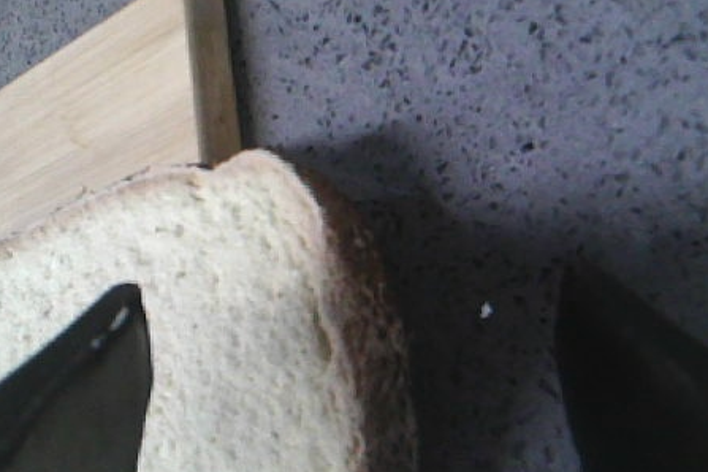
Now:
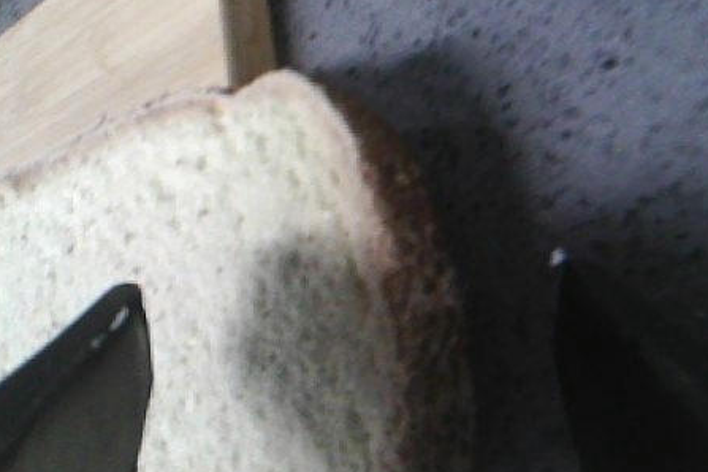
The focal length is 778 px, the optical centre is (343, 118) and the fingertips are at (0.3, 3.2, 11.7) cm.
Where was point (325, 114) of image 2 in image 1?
[294, 187]
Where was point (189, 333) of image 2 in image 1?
[164, 385]
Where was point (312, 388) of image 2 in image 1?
[280, 428]
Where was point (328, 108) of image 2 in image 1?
[297, 182]
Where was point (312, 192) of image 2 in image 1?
[282, 254]
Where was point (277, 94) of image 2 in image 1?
[252, 169]
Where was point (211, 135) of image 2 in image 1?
[189, 205]
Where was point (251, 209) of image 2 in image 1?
[225, 271]
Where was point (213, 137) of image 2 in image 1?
[191, 207]
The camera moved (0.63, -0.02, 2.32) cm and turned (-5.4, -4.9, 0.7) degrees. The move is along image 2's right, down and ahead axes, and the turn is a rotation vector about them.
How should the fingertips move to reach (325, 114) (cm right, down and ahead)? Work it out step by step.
Match in image 1: (294, 187)
Lens distortion: small
Without the rotation = (294, 187) rotated by (5.4, 4.9, -0.7) degrees = (361, 114)
Parallax in x = 361 - 325 = 36 px
Pixels from centre = 361 - 343 = 18 px
Depth = (focal length · move right - pixels from centre · move ahead) / parallax = (778 · 0.63 - 18 · 2.32) / 36 = (490.14 - 41.76) / 36 = 448.38 / 36 = 12.5 cm
Right of the camera = (x - centre x) · depth / focal length = (325 - 343) · 12.5 / 778 = -0.3 cm
Down from the camera = (y - centre y) · depth / focal length = (114 - 118) · 12.5 / 778 = -0.1 cm
From the fingertips = (right, down, depth) - fingertips = (-0.3, -0.1, 12.5) - (0.3, 3.2, 11.7) = (-0.6, -3.3, 0.8) cm
Between the fingers? no
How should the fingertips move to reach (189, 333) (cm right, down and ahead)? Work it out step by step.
Match in image 1: (164, 385)
Lens distortion: small
Without the rotation = (164, 385) rotated by (5.4, 4.9, -0.7) degrees = (239, 304)
Parallax in x = 239 - 189 = 50 px
Pixels from centre = 239 - 343 = -104 px
Depth = (focal length · move right - pixels from centre · move ahead) / parallax = (778 · 0.63 - (-104) · 2.32) / 50 = (490.14 - (-241.28)) / 50 = 731.42 / 50 = 14.6 cm
Right of the camera = (x - centre x) · depth / focal length = (189 - 343) · 14.6 / 778 = -2.9 cm
Down from the camera = (y - centre y) · depth / focal length = (333 - 118) · 14.6 / 778 = 4.0 cm
From the fingertips = (right, down, depth) - fingertips = (-2.9, 4.0, 14.6) - (0.3, 3.2, 11.7) = (-3.2, 0.8, 2.9) cm
Between the fingers? no
